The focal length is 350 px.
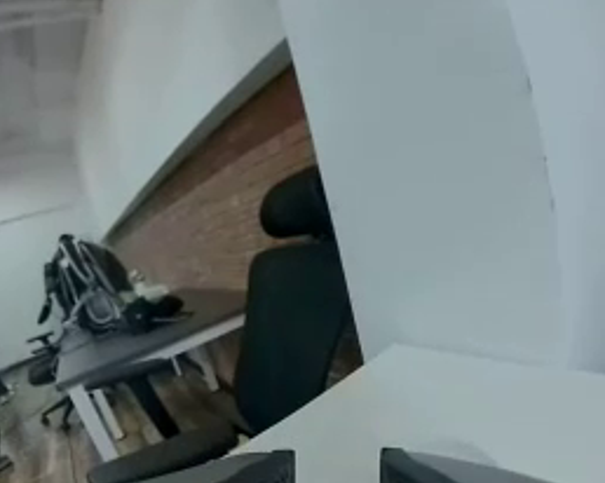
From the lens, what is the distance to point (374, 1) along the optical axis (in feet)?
1.366

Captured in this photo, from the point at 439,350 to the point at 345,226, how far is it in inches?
9.40

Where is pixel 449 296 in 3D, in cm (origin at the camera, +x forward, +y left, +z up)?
(44.4, -19.5, -7.2)

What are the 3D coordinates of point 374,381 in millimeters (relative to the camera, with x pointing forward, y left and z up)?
(432, -92, -181)

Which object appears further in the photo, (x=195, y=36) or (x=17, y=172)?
(x=17, y=172)

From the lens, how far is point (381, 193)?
1.620ft

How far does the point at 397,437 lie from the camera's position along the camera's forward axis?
0.313 meters

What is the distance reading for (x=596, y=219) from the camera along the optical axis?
13.08 inches

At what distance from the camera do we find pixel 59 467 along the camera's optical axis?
1.529 meters

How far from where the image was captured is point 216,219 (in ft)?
3.962

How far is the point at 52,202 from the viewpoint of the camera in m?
3.085

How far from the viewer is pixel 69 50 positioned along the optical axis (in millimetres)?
2072

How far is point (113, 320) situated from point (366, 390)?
1.042 m

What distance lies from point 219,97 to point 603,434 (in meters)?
0.959

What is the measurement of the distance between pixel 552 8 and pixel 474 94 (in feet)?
0.467

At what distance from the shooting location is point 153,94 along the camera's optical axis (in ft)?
3.866

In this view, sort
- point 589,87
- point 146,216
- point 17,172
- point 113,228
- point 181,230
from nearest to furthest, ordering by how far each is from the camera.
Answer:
point 589,87 → point 181,230 → point 146,216 → point 113,228 → point 17,172

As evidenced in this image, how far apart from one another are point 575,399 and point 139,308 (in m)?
1.125

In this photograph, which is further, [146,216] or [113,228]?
[113,228]

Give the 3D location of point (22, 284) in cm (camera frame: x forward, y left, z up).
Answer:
(291.3, 266.3, -35.5)

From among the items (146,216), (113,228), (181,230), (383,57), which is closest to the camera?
(383,57)

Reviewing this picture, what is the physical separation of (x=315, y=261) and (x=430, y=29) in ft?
1.567

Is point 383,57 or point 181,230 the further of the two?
point 181,230
